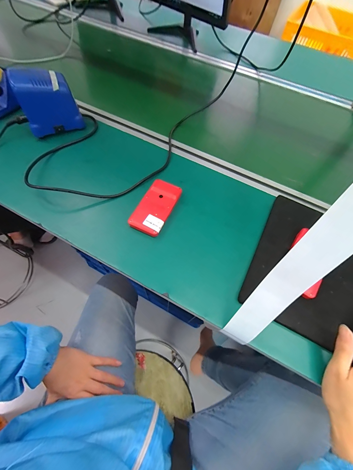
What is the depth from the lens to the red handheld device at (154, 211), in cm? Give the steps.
Edge pixels: (168, 183), (140, 231)
True span across the view ≈ 11.1 cm
Apparent span = sqrt((168 - 140)^2 + (231 - 183)^2) = 56 px
Focal length ≈ 210 px
Distance = focal length * true span / apparent span = 210 * 11.1 / 56 = 41.6 cm
